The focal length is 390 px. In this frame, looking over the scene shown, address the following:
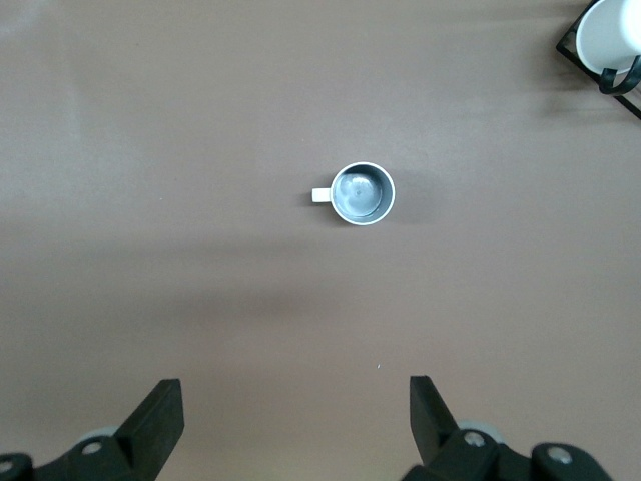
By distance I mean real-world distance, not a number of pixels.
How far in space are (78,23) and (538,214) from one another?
0.753 m

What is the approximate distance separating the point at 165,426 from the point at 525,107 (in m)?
0.618

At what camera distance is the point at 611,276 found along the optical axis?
598mm

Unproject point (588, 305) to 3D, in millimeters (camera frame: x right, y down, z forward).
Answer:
(419, 99, 606)

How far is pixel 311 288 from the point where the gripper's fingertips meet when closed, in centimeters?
45.7

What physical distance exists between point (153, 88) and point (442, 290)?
543mm

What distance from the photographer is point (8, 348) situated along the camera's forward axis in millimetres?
656

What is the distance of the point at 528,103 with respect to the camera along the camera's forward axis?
22.30 inches

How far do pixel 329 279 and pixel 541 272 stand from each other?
1.089 feet

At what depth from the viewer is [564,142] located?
0.572 metres

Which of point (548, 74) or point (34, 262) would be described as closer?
point (548, 74)

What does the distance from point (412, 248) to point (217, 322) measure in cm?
33.6

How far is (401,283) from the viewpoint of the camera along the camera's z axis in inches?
24.16

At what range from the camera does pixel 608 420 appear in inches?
24.85

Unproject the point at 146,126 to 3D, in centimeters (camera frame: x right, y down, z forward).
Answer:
(-27.2, -17.8, 59.4)

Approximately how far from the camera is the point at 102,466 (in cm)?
9.6

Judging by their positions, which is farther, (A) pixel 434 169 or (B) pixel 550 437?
(B) pixel 550 437

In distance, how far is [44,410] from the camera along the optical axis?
0.670 m

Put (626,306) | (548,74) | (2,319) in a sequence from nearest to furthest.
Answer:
(548,74) < (626,306) < (2,319)

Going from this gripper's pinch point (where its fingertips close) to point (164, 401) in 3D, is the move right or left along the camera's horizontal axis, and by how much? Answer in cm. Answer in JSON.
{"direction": "left", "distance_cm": 4.4}

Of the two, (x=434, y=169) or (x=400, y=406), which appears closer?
(x=434, y=169)

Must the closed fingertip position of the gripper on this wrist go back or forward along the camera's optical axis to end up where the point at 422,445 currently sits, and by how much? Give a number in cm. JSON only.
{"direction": "back", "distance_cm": 3.2}

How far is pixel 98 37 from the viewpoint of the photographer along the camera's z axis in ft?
1.895

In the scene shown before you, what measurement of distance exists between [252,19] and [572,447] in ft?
2.049

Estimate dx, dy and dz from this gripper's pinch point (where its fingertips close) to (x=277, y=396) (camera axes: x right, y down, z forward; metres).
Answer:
(-0.065, 0.199, 0.485)

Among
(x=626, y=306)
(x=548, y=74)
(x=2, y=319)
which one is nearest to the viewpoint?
(x=548, y=74)

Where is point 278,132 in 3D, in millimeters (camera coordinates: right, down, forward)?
(-67, -166, 588)
